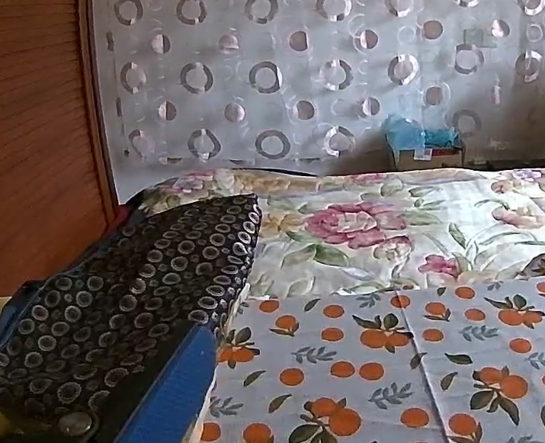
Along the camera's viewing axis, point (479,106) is 189.9 cm out.
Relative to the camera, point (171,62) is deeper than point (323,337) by 156.8 cm.
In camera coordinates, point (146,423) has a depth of 8.3 cm.
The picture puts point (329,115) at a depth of 199.5 cm.
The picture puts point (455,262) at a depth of 94.1 cm.
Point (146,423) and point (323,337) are 33.6 cm apart.
